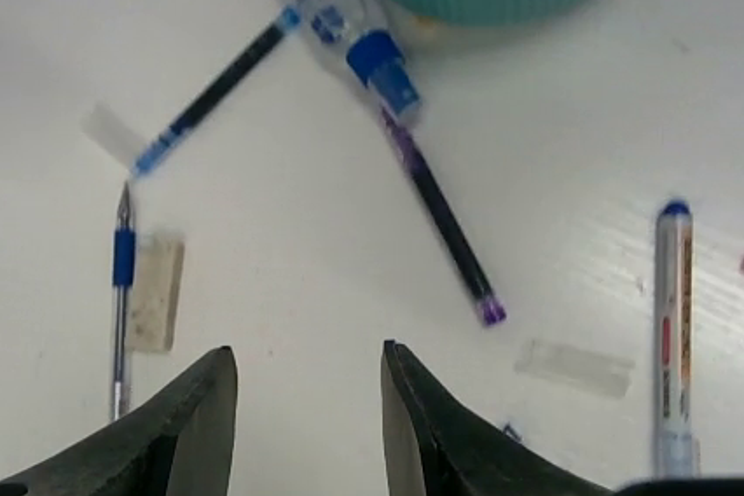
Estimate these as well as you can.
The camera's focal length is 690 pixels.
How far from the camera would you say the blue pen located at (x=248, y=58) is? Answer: Approximately 34.1 centimetres.
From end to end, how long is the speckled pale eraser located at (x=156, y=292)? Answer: Approximately 5.9 centimetres.
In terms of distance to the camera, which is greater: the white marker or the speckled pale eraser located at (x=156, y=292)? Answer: The speckled pale eraser.
